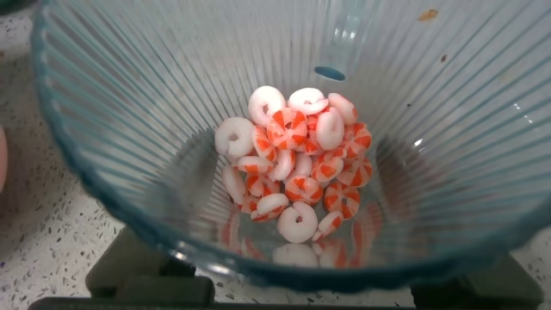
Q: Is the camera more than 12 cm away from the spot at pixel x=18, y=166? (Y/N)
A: Y
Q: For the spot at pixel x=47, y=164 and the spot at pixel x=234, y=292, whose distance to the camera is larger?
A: the spot at pixel x=47, y=164
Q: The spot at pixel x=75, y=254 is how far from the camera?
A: 14.2 cm
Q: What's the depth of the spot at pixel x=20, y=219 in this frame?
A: 15.1 cm
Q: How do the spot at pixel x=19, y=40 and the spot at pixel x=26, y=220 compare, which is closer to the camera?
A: the spot at pixel x=26, y=220
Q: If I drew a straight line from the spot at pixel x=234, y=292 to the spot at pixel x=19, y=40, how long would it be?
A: 22.7 cm
